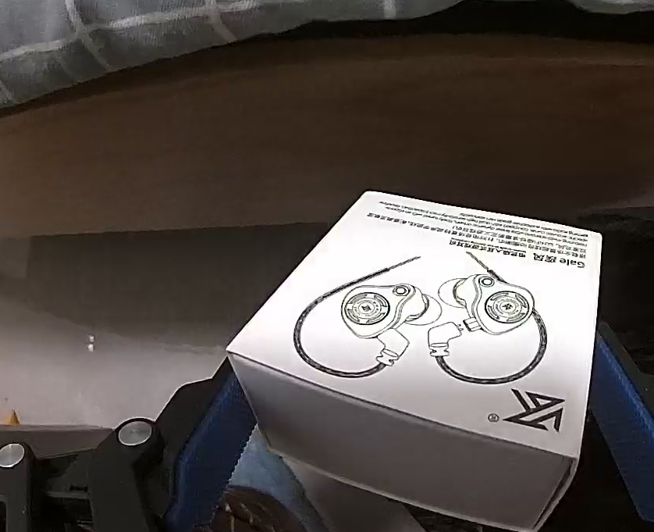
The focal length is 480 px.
[request] what is distance of the surface at column 502, row 163 to the camera
In inches, please. Round it. Number only.
[reply] 9
[request] Could you estimate how far the white cardboard earphone box near column 428, row 360 is from the camera in inches? Round it. Number only.
[reply] 4
[request] Based on this photo, what's the distance between the surface at column 311, row 340 and the surface at column 520, row 281 in inches? Round it. Number only.
[reply] 2
[request] What is the range offset of the surface at column 46, row 358 behind the surface at column 356, row 58 in inches? Round it. Number only.
[reply] 18
[request] Please report the distance between the lens and the surface at column 173, row 194. In inches, please. Round it. Number only.
[reply] 11
